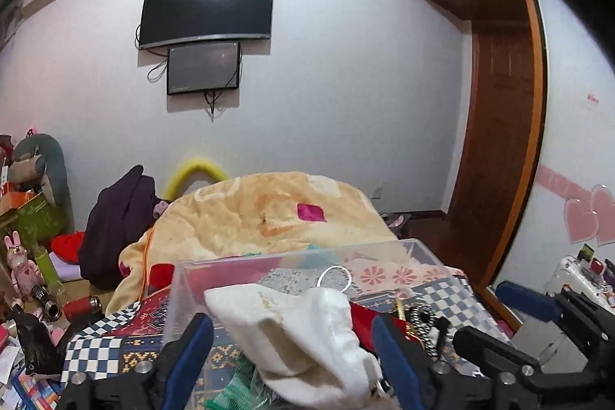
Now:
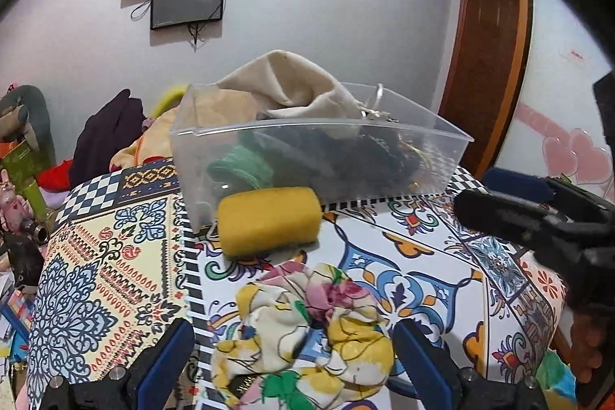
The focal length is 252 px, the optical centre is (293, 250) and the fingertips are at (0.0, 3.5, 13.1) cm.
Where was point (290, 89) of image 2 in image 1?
[290, 355]
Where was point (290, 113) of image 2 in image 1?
[291, 392]
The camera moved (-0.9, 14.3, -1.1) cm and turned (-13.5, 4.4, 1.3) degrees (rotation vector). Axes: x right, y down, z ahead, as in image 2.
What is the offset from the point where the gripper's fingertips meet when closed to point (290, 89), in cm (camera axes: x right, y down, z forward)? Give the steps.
In image 1: (290, 355)
Lens distortion: too large to triangulate
Depth ≈ 15.3 cm
Right of the camera ≈ -0.2 cm
Down from the camera ≈ -11.6 cm
Offset = (right, down, depth) − fingertips = (-0.2, -11.6, 15.3) − (0.0, 3.5, 13.1) = (-0.2, -15.1, 2.2) cm
Between the fingers? no
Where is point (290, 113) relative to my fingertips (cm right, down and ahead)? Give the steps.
In image 1: (291, 392)
Lens distortion: too large to triangulate
Depth ≈ 15.2 cm
Right of the camera ≈ -0.2 cm
Down from the camera ≈ -9.3 cm
Offset = (right, down, depth) − fingertips = (-0.2, -9.3, 15.2) − (0.0, 3.5, 13.1) = (-0.2, -12.8, 2.1) cm
Between the fingers? no
